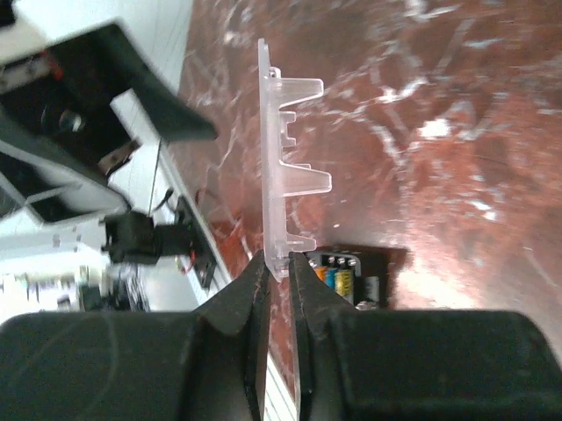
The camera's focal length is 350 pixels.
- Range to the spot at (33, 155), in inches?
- I'd say 8.6 in.
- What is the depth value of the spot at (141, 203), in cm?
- 90.9 cm from the camera.
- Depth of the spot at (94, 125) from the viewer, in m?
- That's 0.269 m.
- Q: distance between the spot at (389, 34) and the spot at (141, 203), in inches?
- About 31.4 in.
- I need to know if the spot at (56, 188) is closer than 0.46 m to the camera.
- yes
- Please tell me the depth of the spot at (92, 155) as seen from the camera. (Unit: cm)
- 26.3 cm from the camera.
